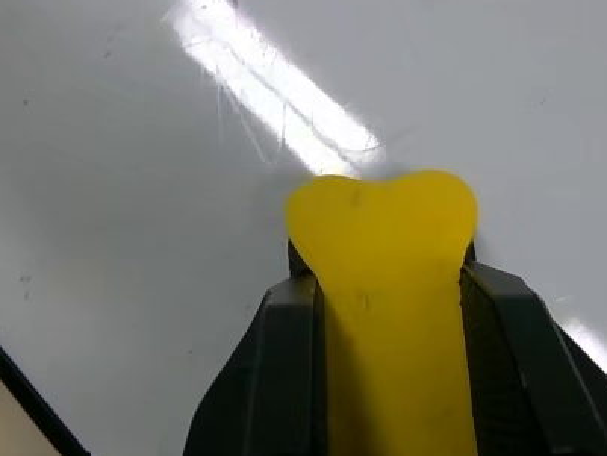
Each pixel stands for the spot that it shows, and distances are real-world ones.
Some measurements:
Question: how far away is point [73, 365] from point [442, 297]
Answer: 79 mm

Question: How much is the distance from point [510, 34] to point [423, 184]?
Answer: 50 mm

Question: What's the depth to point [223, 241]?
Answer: 129 mm

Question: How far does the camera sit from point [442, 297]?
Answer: 94 mm

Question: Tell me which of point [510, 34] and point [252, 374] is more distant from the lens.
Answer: Point [510, 34]

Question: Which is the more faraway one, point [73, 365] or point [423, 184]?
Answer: Point [73, 365]

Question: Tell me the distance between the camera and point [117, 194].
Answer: 133 mm

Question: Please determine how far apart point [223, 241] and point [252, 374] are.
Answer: 61 mm

